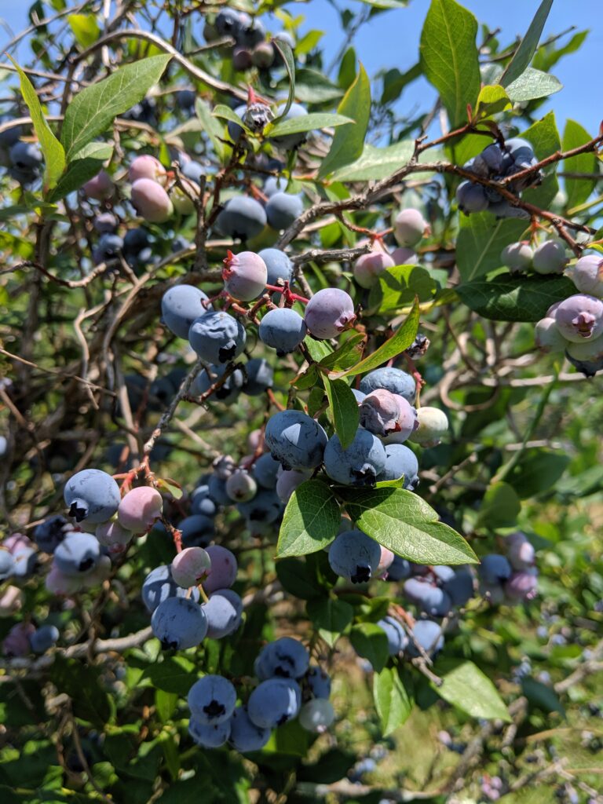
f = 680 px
Q1. Looking at this photo, what's the depth of the green leaf located at x=406, y=525? Round it.
A1. 0.15 m

Q2. Does the pink unripe berry located at x=388, y=414 measure less than 0.034 m from side to side?
A2. yes

